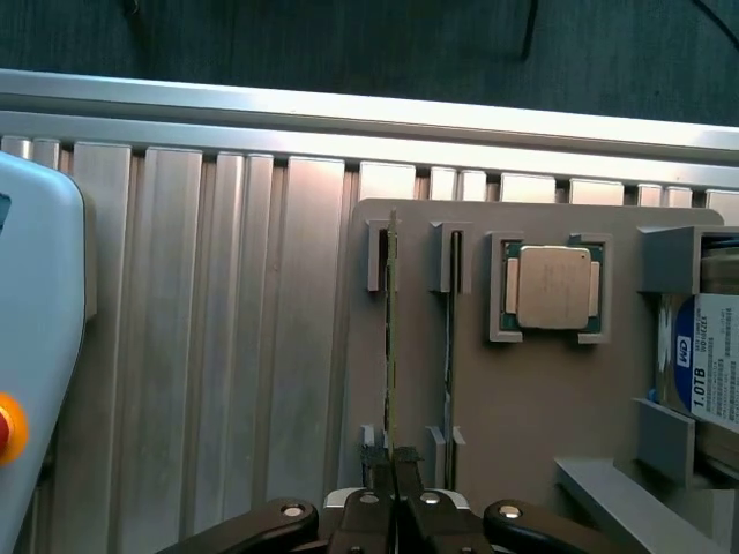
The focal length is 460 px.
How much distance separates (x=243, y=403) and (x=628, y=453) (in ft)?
0.713

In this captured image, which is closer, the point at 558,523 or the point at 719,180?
the point at 558,523

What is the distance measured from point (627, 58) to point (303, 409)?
1.271m

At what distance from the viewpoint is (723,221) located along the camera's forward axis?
252 mm

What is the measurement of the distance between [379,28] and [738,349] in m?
1.114

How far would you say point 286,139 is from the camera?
0.254m

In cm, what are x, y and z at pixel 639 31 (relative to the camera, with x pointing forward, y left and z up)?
(112.4, -67.7, 62.8)

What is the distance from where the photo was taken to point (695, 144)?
25.9 cm

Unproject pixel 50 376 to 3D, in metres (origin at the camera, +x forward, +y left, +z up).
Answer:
(0.212, 0.150, -0.045)

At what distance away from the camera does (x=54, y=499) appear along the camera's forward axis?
0.825 feet

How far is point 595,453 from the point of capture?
0.251 meters

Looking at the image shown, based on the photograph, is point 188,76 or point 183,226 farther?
point 188,76

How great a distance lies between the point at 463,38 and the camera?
3.615ft

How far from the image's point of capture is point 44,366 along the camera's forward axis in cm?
21.1

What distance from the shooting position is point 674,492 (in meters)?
0.252

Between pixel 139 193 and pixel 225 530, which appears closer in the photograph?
pixel 225 530

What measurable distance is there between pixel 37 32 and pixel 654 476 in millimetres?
1421
